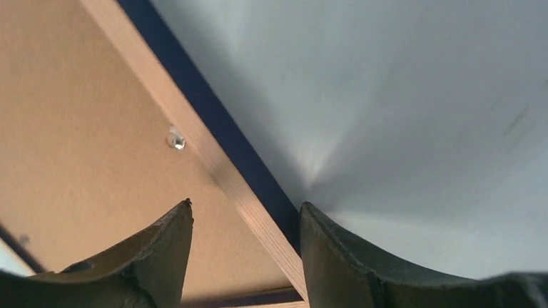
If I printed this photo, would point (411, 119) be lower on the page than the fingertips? no
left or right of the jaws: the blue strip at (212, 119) left
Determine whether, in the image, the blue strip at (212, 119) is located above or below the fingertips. above
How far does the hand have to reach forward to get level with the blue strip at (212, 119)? 19 millimetres
